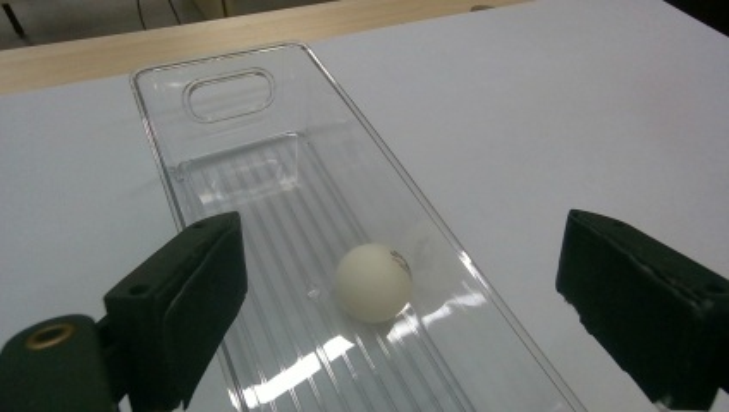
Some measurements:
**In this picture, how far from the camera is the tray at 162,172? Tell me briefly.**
The camera sees the tray at 162,172 at a depth of 161 millimetres.

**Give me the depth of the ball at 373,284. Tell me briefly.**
The ball at 373,284 appears at a camera distance of 182 millimetres.

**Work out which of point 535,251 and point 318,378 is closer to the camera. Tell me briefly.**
Of point 535,251 and point 318,378, the camera is closer to point 318,378.

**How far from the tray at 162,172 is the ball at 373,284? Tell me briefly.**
The distance from the ball at 373,284 to the tray at 162,172 is 108 millimetres.

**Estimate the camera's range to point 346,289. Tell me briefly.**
Point 346,289 is at a depth of 186 millimetres.

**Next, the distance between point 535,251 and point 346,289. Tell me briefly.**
Measured point to point, point 535,251 and point 346,289 are 138 millimetres apart.

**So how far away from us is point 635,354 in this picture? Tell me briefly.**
Along the camera's viewing axis, point 635,354 is 71 millimetres out.

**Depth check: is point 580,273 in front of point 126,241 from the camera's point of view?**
Yes.

